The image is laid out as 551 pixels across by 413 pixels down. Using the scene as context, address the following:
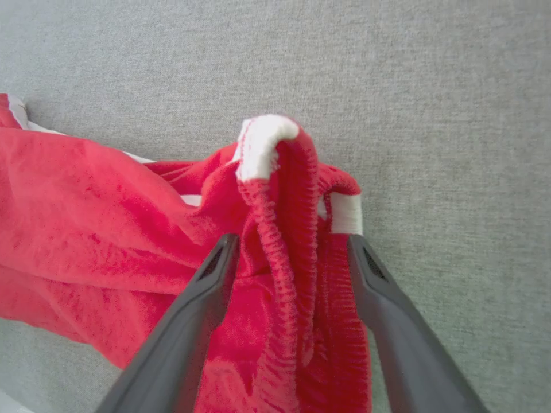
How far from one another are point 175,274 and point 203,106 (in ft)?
0.32

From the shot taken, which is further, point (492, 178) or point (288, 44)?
point (288, 44)

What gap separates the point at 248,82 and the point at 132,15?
13.6 cm

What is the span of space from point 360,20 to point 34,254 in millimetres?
221

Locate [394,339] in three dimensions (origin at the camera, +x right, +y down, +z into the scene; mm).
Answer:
(29, 33, 65)

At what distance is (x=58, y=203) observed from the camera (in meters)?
0.16

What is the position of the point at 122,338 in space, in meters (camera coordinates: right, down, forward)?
(-0.079, 0.068, 0.143)

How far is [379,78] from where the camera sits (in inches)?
5.40

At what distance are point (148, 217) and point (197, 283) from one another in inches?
2.87

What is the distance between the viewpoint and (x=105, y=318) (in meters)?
0.15

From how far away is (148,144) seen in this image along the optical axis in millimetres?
180

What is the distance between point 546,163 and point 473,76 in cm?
4.9

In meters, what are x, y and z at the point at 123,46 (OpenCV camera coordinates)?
(-0.111, -0.117, 0.217)

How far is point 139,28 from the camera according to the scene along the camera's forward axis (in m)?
0.22

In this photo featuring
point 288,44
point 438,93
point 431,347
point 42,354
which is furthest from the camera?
point 42,354

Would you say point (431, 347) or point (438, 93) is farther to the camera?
point (438, 93)

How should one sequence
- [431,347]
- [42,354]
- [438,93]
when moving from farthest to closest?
[42,354], [438,93], [431,347]

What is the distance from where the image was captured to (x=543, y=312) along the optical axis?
0.311ft

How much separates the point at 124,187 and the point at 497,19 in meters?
0.20

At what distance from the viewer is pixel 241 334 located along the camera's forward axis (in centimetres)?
12.6

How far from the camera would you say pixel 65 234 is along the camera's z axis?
0.523ft

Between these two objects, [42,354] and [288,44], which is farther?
[42,354]

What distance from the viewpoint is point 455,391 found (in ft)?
0.16
